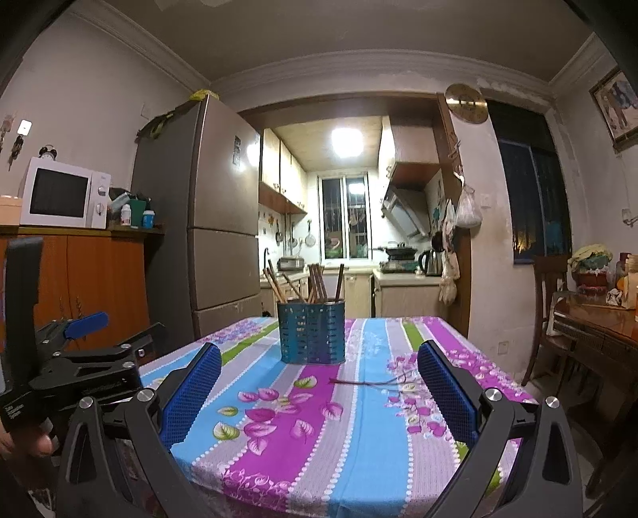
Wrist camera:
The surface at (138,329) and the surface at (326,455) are 1.01 metres apart.
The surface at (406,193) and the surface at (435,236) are 0.90 metres apart.
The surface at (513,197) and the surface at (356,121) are 1.66 metres apart.
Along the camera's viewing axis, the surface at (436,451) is 0.20 metres out.
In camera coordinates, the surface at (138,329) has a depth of 0.84 metres.
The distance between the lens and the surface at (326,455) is 0.23 metres.
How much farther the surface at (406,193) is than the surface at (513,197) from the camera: 0.96 metres.
